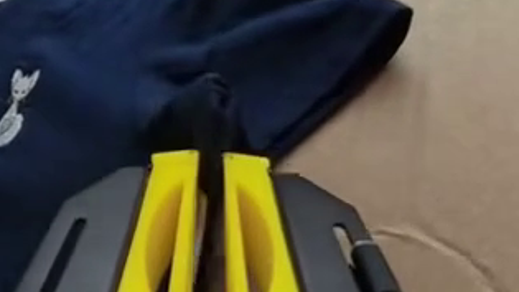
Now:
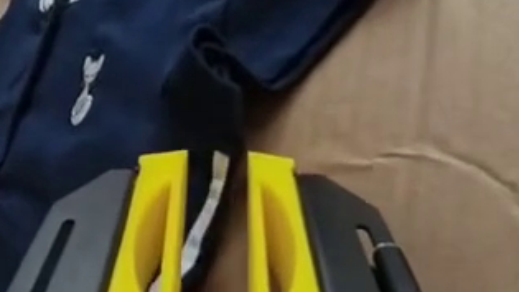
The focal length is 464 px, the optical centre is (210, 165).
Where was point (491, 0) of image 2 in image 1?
[473, 109]
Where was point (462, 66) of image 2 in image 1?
[446, 163]
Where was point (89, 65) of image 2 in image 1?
[19, 80]
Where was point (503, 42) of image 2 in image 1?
[482, 148]
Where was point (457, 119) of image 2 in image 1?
[440, 209]
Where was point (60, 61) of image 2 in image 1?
out of view
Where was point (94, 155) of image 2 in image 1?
[33, 184]
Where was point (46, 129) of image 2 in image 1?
out of view
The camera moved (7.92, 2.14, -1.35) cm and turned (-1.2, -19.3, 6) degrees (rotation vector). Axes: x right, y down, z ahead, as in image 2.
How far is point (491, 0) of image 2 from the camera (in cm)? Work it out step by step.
In image 1: (473, 109)
Lens distortion: too large to triangulate
Estimated depth ≈ 18.4 cm
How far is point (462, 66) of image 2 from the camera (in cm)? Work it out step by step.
In image 1: (446, 163)
Lens distortion: too large to triangulate
Estimated depth ≈ 18.6 cm
